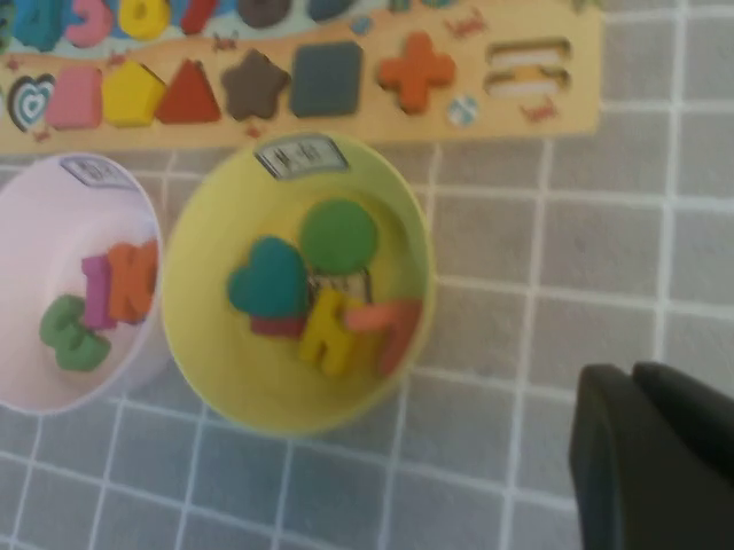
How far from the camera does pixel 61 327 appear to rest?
36.0 centimetres

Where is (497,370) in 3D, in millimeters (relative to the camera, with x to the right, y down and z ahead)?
(57, 36, 283)

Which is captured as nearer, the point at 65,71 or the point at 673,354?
the point at 673,354

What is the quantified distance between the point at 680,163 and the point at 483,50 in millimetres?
98

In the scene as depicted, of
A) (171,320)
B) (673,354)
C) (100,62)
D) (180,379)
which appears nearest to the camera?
(673,354)

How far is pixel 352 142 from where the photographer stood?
0.916 feet

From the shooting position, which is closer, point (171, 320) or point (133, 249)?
point (171, 320)

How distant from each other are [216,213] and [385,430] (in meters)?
0.12

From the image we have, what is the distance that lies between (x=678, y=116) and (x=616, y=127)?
0.91 inches

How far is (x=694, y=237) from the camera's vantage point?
0.873 ft

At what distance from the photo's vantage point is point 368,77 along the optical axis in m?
0.33

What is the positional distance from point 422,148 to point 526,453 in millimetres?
141

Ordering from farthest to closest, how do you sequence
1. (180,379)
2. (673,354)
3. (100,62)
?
(100,62)
(180,379)
(673,354)

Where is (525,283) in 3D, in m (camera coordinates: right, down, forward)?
(0.069, 0.000, 0.286)

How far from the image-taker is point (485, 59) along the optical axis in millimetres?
311

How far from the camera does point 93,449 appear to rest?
1.148 ft

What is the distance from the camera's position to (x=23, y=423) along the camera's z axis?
371 mm

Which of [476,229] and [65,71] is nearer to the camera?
[476,229]

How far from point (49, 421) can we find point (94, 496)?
50 millimetres

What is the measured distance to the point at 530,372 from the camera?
0.28 m

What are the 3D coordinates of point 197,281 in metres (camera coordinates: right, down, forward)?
(-0.072, -0.001, 0.310)

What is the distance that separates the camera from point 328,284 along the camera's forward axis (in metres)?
0.31

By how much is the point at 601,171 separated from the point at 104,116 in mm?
261
